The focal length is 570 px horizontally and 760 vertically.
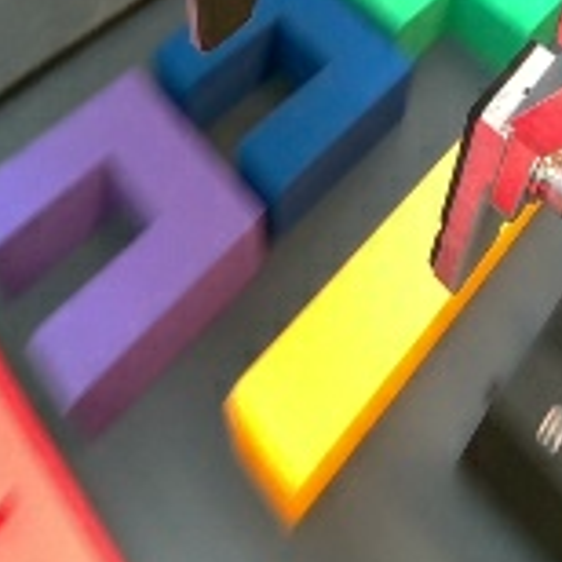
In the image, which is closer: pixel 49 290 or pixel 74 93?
pixel 49 290

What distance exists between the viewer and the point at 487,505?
23.6cm

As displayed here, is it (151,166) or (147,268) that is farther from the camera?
(151,166)

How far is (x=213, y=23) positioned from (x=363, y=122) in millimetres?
155

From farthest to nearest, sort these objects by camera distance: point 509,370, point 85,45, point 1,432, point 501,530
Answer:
point 85,45 > point 509,370 > point 501,530 > point 1,432

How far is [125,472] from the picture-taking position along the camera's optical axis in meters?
0.239

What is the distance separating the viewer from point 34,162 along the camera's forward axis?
10.50 inches

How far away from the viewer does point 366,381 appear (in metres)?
0.217

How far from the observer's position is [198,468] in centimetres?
24.0

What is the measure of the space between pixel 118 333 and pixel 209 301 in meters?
0.044

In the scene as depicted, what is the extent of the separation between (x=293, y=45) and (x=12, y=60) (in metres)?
0.158

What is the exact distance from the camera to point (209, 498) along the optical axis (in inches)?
9.27

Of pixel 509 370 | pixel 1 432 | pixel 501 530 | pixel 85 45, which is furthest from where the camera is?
pixel 85 45

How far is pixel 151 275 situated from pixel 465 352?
0.144 m

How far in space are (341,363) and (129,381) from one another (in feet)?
0.293

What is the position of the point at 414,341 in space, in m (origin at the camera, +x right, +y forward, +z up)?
(0.052, 0.225, -0.018)

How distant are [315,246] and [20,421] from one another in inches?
5.86

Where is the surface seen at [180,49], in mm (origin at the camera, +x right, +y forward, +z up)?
(-53, 300, 93)

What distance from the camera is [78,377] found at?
0.733 ft

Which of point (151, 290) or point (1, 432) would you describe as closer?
point (1, 432)

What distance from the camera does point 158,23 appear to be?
1.159 ft

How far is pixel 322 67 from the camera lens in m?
0.303

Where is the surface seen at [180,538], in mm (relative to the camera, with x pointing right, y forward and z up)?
(-39, 229, -76)
